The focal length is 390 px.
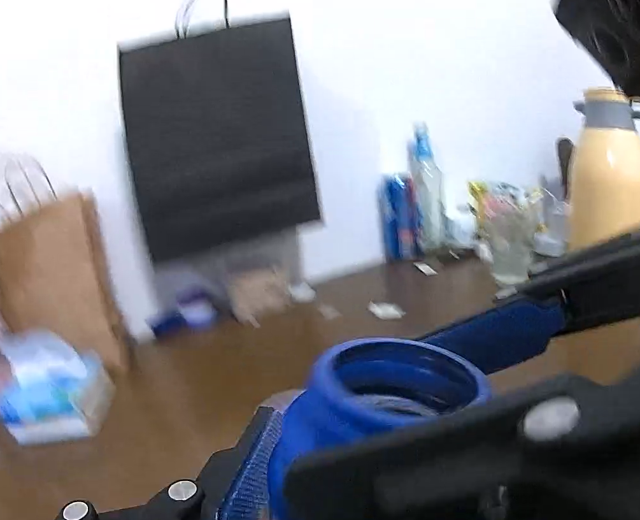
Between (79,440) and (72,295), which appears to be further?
(72,295)

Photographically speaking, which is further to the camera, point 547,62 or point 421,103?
point 547,62

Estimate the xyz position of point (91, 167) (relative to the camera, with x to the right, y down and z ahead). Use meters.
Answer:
(-0.363, -0.153, 0.533)

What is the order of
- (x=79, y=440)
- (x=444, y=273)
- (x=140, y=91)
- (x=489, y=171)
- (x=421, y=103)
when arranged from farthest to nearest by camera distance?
(x=489, y=171)
(x=421, y=103)
(x=444, y=273)
(x=140, y=91)
(x=79, y=440)

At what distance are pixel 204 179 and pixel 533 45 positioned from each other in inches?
35.28

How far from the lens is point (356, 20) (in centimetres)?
65.3

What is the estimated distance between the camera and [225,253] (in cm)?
61.3

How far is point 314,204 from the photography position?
559 mm

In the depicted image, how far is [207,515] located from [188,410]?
35.1cm

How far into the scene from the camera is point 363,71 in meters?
0.684

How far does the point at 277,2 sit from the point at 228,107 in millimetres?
271

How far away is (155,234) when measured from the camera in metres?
0.497

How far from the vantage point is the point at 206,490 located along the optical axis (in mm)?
75

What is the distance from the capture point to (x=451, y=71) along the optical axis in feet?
2.465

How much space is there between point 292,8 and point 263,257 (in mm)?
450

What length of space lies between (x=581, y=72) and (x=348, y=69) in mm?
795

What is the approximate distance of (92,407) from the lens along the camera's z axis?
37.7 cm

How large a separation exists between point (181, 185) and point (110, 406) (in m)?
0.292

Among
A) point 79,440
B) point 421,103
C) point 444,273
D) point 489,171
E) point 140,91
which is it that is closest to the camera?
point 79,440

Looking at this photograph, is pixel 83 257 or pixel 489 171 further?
pixel 489 171

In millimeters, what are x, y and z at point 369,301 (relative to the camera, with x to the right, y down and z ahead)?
(75, 62, 591)

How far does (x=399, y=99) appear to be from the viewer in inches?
28.52

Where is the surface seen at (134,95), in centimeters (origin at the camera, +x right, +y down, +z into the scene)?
(-25.5, -22.5, 45.5)
